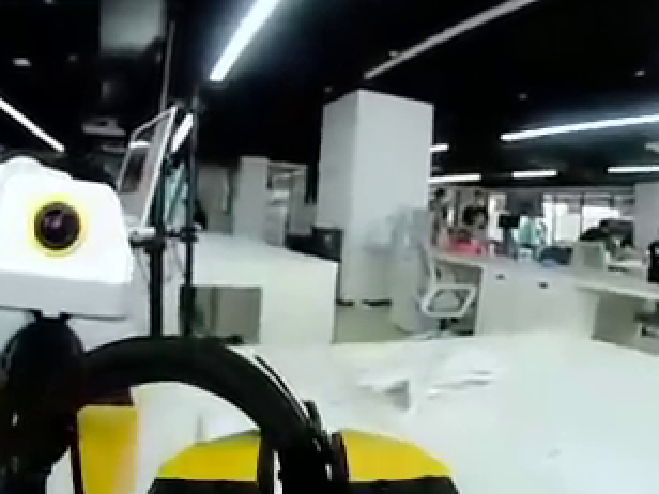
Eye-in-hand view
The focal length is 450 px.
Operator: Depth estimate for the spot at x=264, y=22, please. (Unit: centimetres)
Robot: 333.8 centimetres
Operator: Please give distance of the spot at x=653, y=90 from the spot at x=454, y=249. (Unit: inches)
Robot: 111.7 inches
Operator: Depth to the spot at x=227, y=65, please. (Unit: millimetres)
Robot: 4342 millimetres
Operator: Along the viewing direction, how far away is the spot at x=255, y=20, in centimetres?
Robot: 328.6 centimetres
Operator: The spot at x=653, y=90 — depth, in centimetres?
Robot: 365.0 centimetres
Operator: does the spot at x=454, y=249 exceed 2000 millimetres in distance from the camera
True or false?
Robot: true
